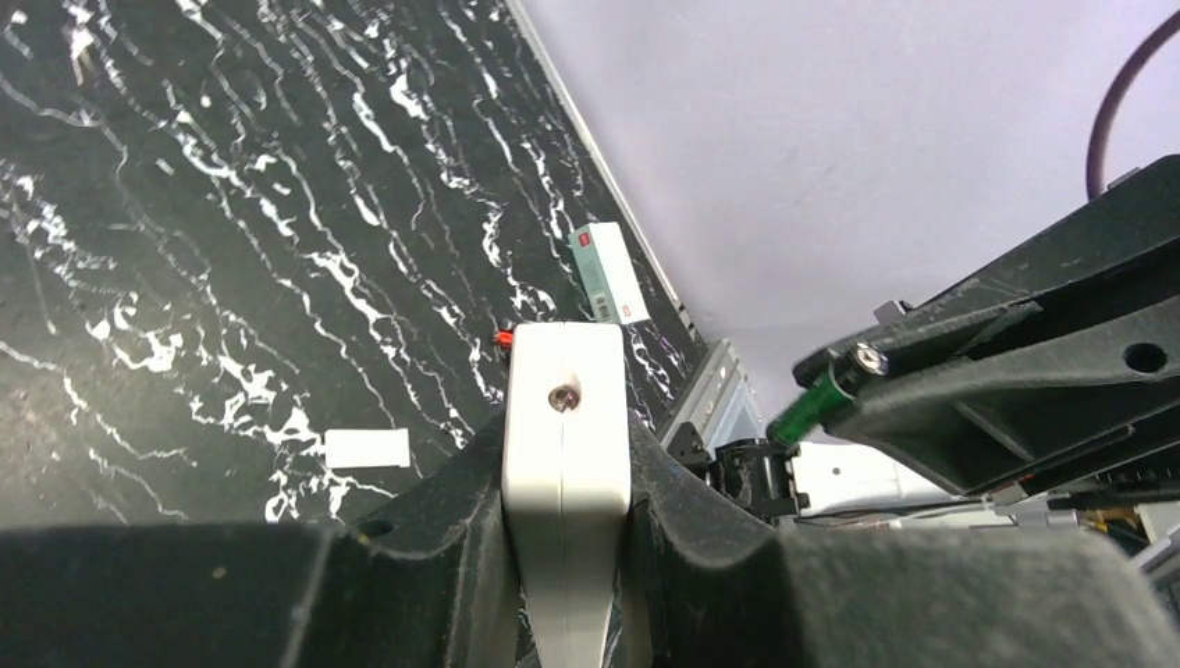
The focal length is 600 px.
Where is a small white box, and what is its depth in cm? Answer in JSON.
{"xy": [596, 240], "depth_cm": 63.1}
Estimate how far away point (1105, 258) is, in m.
0.161
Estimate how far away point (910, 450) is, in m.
0.174
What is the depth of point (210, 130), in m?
0.382
